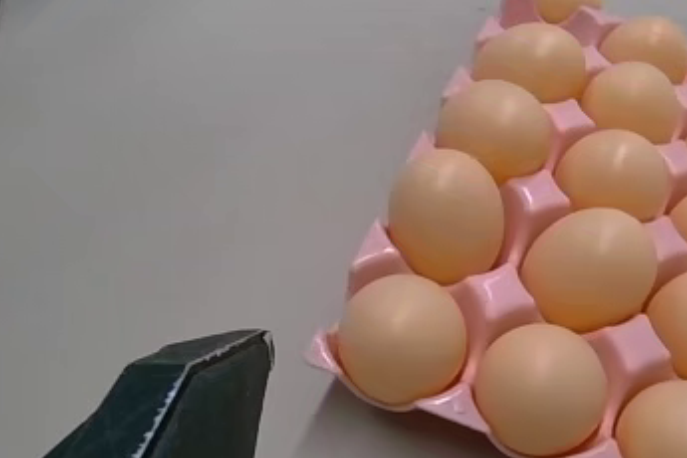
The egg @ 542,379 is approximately 36mm in width.
